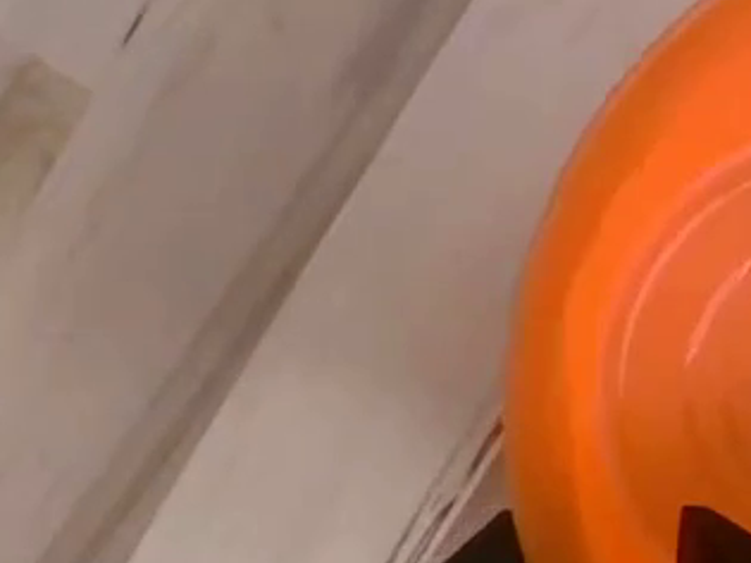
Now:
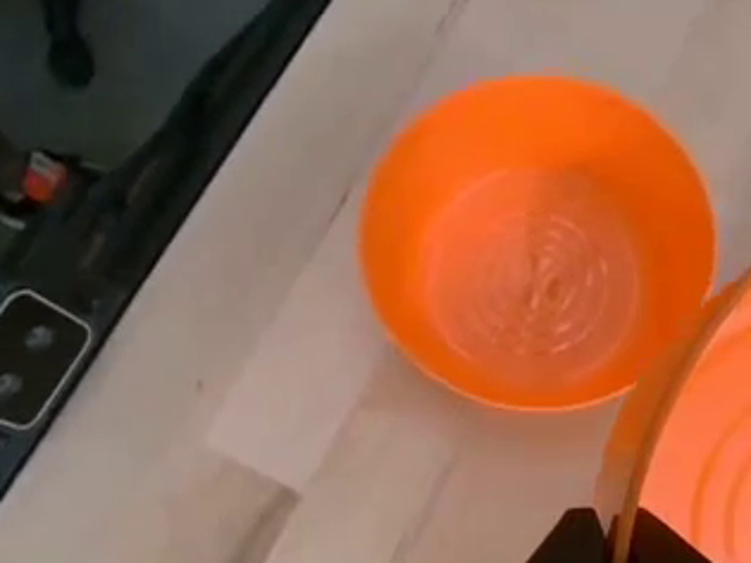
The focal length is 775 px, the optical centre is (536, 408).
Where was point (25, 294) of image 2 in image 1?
out of view
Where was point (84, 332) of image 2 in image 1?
out of view
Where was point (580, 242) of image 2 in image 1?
out of view
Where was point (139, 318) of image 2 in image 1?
out of view
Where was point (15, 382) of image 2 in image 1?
out of view
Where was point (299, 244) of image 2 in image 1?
out of view
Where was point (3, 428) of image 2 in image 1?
out of view
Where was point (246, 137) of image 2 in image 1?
out of view
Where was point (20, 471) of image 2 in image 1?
out of view
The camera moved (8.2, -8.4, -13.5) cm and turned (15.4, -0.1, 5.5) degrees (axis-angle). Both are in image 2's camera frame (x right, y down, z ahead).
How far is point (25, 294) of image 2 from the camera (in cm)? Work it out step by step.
Match in image 1: out of view, so can't triangulate
Depth ~ 24.4 cm
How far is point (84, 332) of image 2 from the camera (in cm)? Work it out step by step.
Match in image 1: out of view, so can't triangulate
Depth ~ 27.6 cm
